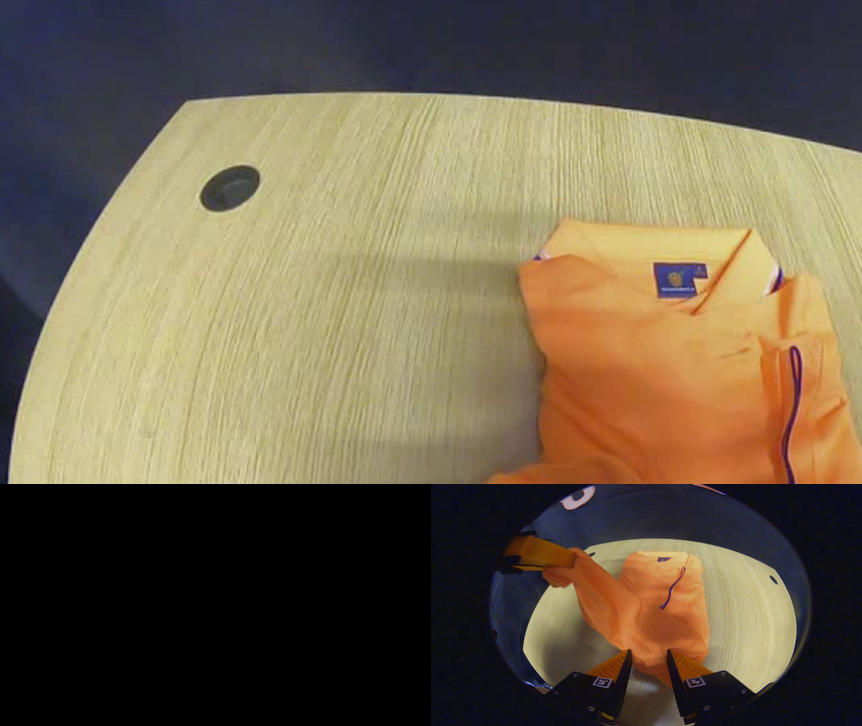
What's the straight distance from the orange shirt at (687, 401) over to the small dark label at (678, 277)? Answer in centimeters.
10.5

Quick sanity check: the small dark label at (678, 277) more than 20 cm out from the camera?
yes

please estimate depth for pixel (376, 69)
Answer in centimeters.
46.8

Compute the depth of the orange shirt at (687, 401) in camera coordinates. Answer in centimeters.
25.2

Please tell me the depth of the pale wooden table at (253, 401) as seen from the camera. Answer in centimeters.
30.3

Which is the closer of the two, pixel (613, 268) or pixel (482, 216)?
pixel (613, 268)

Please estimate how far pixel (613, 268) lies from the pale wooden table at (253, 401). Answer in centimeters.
25.7

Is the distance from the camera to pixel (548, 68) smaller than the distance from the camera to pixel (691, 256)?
no

